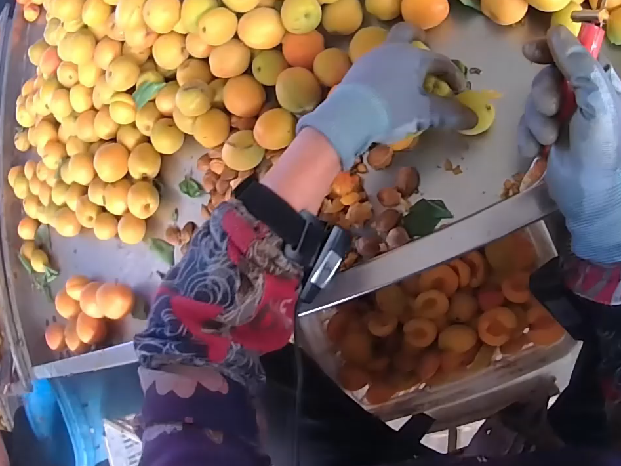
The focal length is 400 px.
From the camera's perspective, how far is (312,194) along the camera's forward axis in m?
0.282

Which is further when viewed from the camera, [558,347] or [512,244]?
[512,244]

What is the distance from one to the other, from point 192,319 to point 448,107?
0.822ft

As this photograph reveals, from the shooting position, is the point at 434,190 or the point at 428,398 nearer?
the point at 434,190

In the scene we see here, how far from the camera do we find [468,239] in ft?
0.993

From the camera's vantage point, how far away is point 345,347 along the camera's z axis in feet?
1.931

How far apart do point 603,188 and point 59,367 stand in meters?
0.769

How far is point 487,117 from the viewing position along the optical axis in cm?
31.4

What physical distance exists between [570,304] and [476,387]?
257 millimetres

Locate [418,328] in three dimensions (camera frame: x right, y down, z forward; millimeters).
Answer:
(146, 136, 539)

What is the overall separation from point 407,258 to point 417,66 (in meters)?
0.154

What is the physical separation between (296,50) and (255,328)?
0.284m

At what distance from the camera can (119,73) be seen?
17.80 inches

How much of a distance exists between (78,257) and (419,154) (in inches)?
23.05

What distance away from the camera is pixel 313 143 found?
27.9cm

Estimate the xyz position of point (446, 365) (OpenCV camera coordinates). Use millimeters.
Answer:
(182, 189, 518)

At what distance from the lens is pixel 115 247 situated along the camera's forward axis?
0.578 meters

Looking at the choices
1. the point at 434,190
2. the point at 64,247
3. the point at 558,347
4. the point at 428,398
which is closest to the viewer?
the point at 434,190

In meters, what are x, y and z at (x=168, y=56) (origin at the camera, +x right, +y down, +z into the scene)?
(-0.183, -0.211, 0.445)

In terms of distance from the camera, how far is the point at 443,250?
308mm

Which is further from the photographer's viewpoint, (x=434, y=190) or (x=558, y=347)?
(x=558, y=347)

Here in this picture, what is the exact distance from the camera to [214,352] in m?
0.245

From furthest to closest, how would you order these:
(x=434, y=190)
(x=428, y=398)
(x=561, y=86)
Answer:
(x=428, y=398) > (x=434, y=190) > (x=561, y=86)
